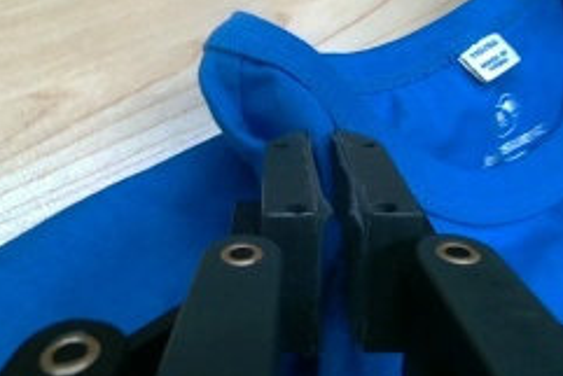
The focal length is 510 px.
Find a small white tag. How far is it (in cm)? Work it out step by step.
Location: (489, 57)
Edge pixels: (475, 44), (503, 72)
Span in the image = √((503 − 475)² + (72 − 44)²) = 40 px
True span ≈ 1.2 cm
Distance from the camera = focal length × true span / span in the image = 510 × 1.2 / 40 = 15.3 cm
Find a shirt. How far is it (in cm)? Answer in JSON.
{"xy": [498, 136], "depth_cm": 15.6}
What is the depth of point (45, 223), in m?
0.13
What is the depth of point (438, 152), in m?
0.15
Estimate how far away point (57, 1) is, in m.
0.17
